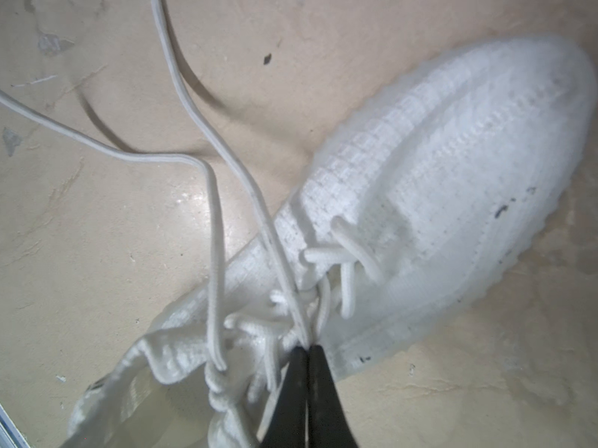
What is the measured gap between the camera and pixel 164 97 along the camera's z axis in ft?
0.484

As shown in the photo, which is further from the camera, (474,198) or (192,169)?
(192,169)

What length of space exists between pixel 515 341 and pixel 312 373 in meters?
0.111

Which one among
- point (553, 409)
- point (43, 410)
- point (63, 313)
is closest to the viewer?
point (553, 409)

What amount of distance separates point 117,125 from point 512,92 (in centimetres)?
19.8

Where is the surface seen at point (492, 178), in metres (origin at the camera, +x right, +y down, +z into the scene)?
(0.070, -0.015, 0.089)

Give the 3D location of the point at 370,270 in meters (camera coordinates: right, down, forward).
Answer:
(0.025, 0.015, 0.088)

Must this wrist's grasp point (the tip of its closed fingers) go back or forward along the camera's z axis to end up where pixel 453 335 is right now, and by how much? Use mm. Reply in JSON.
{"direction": "forward", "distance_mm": 33}

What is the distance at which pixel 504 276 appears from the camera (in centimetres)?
11.8

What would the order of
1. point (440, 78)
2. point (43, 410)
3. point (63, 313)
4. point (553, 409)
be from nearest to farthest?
point (440, 78)
point (553, 409)
point (63, 313)
point (43, 410)

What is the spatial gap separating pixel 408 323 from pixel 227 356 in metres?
0.072

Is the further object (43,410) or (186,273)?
(43,410)

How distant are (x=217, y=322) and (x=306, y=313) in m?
0.031

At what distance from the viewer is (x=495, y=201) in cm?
8.9

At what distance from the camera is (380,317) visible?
0.341ft

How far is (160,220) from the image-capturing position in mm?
161

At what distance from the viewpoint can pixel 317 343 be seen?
95 mm

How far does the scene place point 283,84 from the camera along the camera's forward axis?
13.0 centimetres

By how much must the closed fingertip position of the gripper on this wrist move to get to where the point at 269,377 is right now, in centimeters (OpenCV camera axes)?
(-1.2, 0.0, -0.7)

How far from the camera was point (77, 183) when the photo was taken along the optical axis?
6.78 inches

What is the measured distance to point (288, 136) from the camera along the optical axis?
13.3 centimetres

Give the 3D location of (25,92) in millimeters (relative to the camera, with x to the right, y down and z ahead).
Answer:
(-179, -81, 171)

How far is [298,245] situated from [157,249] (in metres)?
0.114

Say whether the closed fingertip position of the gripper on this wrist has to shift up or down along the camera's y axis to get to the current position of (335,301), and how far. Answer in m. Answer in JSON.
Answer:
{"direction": "up", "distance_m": 0.021}

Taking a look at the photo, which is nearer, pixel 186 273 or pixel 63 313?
pixel 186 273

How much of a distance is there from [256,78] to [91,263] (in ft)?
0.531

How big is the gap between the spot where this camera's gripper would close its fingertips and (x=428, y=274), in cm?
5.7
